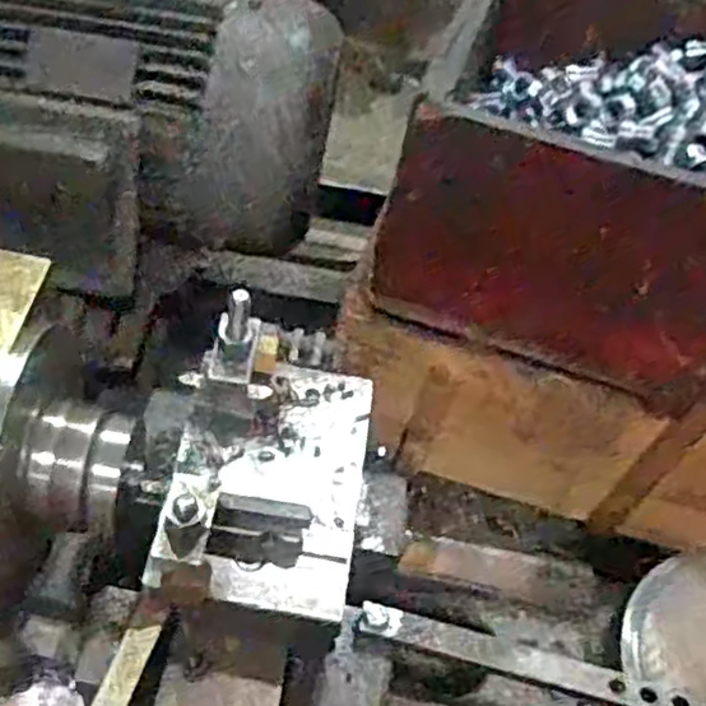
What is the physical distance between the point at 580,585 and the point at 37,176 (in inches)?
18.63

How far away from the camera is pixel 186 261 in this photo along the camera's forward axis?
0.739 m

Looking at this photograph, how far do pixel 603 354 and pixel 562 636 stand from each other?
7.73 inches

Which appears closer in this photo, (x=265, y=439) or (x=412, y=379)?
(x=265, y=439)

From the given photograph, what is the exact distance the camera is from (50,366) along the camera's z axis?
0.659m

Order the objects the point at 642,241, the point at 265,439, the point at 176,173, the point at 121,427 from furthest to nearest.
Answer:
1. the point at 176,173
2. the point at 642,241
3. the point at 265,439
4. the point at 121,427

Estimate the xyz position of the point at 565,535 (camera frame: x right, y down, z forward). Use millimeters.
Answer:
(181, 165, 751)

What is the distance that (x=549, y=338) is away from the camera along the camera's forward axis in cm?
62.6

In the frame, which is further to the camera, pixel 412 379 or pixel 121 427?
pixel 412 379

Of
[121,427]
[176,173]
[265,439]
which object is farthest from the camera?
[176,173]

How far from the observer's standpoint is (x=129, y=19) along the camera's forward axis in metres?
0.649

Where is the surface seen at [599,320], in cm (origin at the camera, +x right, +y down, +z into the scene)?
(15.8, -1.5, 60.6)

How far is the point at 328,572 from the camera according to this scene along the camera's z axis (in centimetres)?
45.4

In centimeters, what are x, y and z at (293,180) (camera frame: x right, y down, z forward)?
(-5.1, -12.8, 68.1)

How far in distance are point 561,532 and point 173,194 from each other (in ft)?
1.432

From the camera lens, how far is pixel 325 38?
124.9 cm

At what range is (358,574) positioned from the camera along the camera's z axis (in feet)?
1.837

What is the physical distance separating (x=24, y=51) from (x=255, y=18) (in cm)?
17.0

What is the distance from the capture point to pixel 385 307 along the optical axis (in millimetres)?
636

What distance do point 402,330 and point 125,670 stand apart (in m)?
0.337

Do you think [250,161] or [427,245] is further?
[250,161]

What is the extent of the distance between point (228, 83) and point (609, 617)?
1.502 ft

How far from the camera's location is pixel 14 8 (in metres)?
0.639
